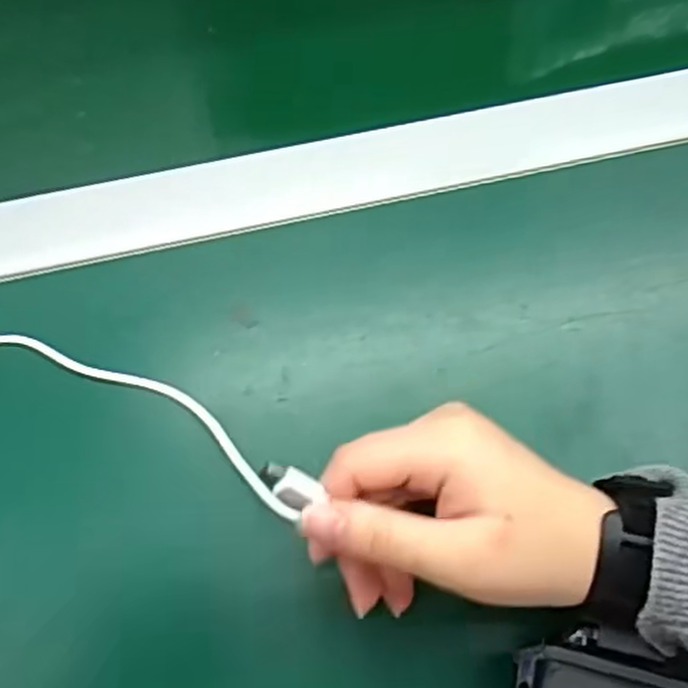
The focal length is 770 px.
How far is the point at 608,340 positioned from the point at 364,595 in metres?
0.157

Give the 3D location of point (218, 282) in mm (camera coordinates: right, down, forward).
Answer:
(-58, -29, 359)

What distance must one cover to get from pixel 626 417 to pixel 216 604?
29.1cm

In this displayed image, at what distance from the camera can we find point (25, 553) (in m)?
0.454

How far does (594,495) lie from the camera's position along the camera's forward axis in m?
0.271

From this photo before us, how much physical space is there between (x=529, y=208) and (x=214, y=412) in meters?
0.173

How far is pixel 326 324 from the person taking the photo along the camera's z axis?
13.94 inches

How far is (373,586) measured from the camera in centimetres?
28.4

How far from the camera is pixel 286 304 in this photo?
358mm

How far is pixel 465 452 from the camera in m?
0.257

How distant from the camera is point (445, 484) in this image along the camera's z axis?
25.6cm

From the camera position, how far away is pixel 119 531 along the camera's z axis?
0.482 meters

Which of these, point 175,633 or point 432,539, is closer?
point 432,539

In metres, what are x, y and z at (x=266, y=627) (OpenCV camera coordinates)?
(-0.050, 0.181, 0.491)

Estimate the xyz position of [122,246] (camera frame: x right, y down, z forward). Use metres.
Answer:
(-0.104, -0.045, 0.361)

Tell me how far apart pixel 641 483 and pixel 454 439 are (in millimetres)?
73

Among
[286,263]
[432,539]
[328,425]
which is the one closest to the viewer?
[432,539]

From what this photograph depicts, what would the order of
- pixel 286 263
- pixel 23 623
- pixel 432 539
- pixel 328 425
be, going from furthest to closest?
pixel 23 623 > pixel 286 263 > pixel 328 425 > pixel 432 539

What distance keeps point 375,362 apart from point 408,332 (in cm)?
2.1

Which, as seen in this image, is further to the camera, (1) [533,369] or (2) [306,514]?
(1) [533,369]

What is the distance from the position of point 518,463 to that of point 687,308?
140 millimetres

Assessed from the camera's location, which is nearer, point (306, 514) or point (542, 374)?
point (306, 514)

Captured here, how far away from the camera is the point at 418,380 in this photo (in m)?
0.340
